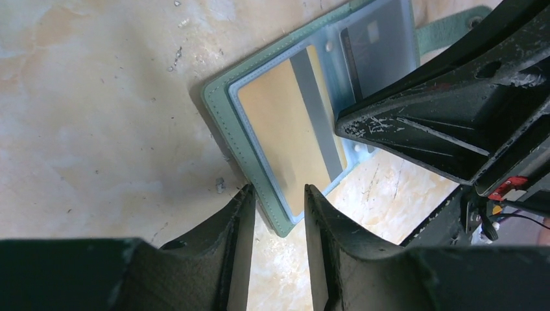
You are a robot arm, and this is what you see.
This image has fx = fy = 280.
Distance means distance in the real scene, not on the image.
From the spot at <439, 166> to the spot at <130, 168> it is 15.8 centimeters.
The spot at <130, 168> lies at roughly 11.8 centimeters from the camera.
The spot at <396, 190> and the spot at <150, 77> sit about 21.8 centimeters from each other.
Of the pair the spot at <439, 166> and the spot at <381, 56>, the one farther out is the spot at <381, 56>.
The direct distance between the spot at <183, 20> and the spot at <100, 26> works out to 3.0 centimeters.
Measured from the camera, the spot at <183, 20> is 11.5 centimeters away.
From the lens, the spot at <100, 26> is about 10.0 centimeters away.
